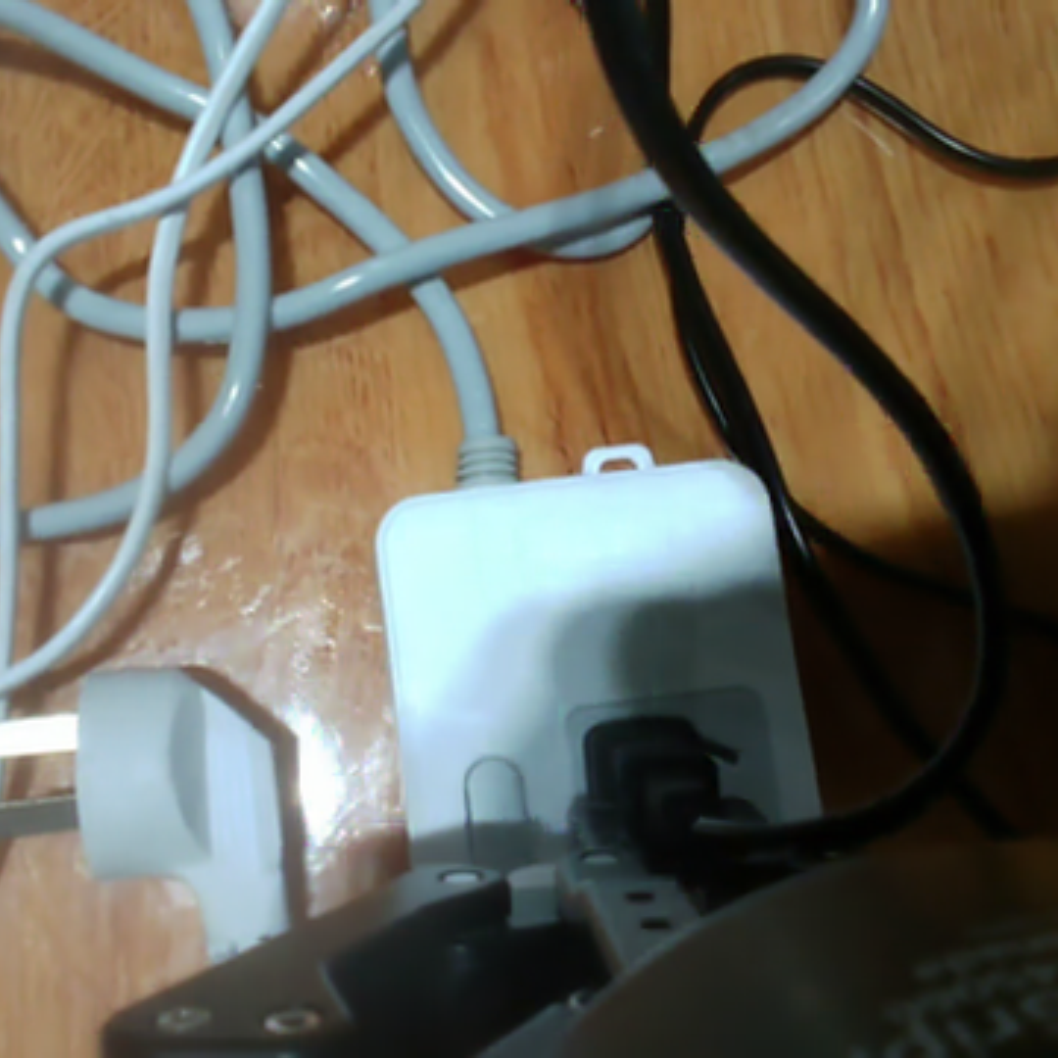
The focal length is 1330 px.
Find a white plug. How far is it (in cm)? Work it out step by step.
Location: (171, 806)
Edge pixels: (22, 719), (283, 861)
Apparent span = sqrt((283 - 22)**2 + (861 - 719)**2) = 297 px
Real span ~ 5.3 cm
Distance from the camera = focal length * real span / apparent span = 1330 * 5.3 / 297 = 23.7 cm
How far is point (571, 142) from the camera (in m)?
0.273
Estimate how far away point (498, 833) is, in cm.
22.3
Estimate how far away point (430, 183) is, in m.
0.270
